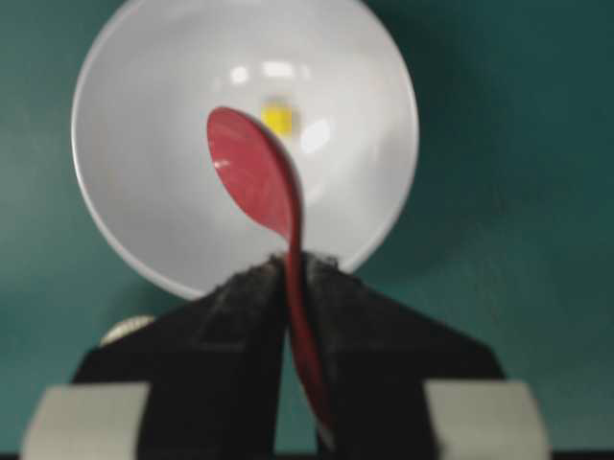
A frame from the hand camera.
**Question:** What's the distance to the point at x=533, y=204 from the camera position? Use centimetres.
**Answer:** ~31.9 cm.

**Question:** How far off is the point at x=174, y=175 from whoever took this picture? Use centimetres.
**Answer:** ~29.5 cm.

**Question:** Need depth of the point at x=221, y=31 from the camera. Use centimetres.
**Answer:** ~29.1 cm.

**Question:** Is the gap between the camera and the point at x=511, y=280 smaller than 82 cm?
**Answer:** Yep.

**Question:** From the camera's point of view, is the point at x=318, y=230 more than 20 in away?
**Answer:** Nope.

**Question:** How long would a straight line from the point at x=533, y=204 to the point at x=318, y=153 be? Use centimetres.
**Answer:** ~11.6 cm.

